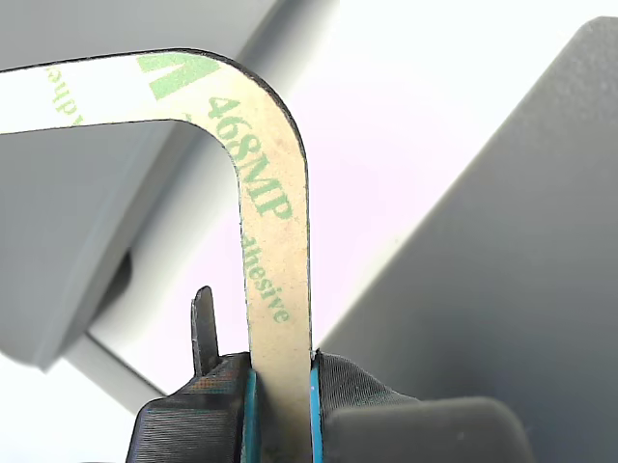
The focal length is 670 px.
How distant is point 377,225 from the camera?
24.7 cm

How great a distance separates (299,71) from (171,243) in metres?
0.087

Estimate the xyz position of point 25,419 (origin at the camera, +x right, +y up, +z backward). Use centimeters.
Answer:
(-16.2, -9.5, -32.0)

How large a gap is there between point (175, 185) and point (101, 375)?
0.348 ft

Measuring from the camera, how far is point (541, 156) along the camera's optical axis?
0.736ft

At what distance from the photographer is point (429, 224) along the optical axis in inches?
9.56

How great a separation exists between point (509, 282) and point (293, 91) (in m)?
0.107

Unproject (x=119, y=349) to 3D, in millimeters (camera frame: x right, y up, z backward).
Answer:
(-92, -47, -289)

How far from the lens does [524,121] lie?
0.222 metres

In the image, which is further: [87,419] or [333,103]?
[87,419]

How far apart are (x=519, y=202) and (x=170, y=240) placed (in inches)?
5.40

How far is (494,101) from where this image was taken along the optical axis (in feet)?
0.732

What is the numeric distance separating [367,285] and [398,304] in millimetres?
14

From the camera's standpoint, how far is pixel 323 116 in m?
0.236

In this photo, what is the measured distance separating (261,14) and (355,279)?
0.349 feet

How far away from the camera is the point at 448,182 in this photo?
0.237 m

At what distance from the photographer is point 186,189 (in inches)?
10.00

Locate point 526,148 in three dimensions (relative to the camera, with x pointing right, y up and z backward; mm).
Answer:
(74, 35, -225)

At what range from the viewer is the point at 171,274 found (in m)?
0.269

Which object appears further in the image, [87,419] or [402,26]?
[87,419]
